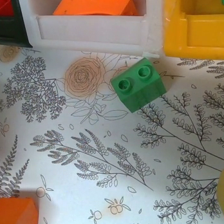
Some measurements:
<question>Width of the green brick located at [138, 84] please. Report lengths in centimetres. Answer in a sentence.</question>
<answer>The true width of the green brick located at [138, 84] is 3.1 centimetres.</answer>
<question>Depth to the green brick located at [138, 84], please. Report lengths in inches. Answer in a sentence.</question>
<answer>The green brick located at [138, 84] appears at a camera distance of 6.8 inches.</answer>
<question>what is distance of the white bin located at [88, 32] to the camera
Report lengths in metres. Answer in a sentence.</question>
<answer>Measured from the camera, the white bin located at [88, 32] is 0.196 metres away.</answer>
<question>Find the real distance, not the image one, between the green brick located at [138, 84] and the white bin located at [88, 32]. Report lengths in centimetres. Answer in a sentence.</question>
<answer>The 3D distance between the green brick located at [138, 84] and the white bin located at [88, 32] comes to 5.8 centimetres.</answer>
